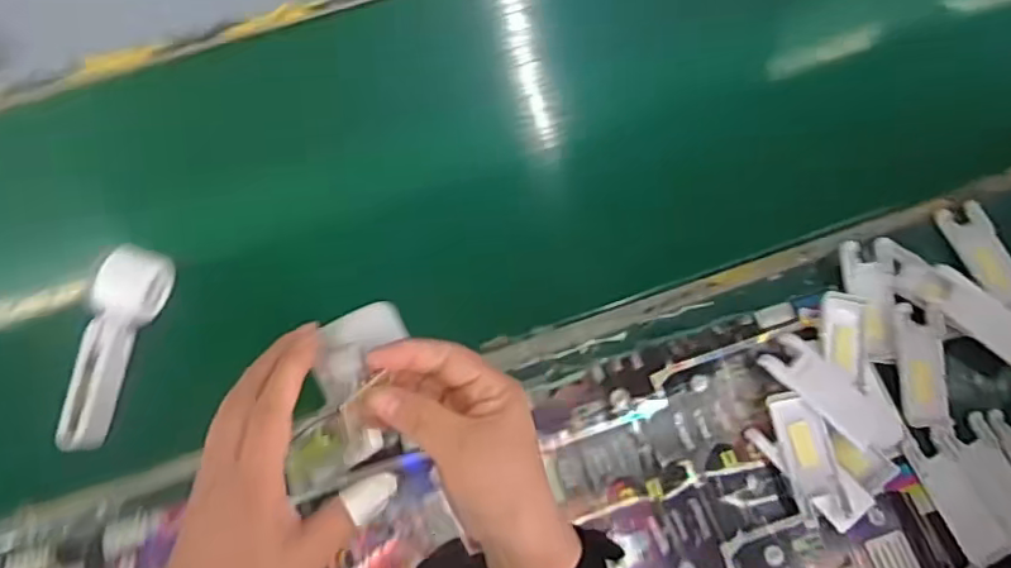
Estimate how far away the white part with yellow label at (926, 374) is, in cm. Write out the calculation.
Opposite edges: (909, 303), (918, 428)
Actual size ≈ 10.9 cm
Size in the image = √((918 − 909)² + (428 − 303)²) = 125 px
Focal length ≈ 720 px
Depth = focal length × actual size ÷ size in the image = 720 × 10.9 ÷ 125 = 62.8 cm
